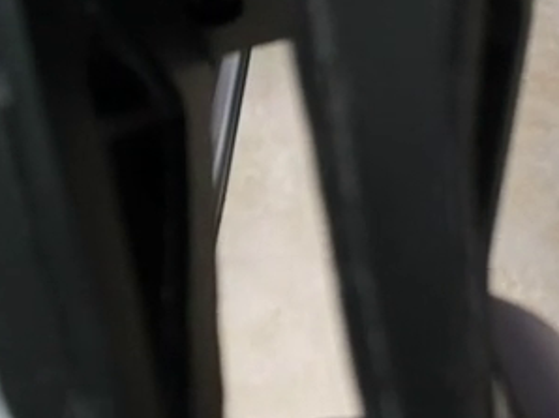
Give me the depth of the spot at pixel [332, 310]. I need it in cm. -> Somewhere near 41.3 centimetres.
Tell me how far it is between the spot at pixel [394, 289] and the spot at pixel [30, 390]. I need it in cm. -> About 2.6 centimetres.
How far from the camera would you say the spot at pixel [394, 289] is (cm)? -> 6.1 centimetres, roughly.
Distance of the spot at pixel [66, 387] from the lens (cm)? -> I'd say 6.6 centimetres.
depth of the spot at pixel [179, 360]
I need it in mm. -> About 87 millimetres.
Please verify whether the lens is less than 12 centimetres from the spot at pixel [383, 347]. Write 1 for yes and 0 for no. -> 1
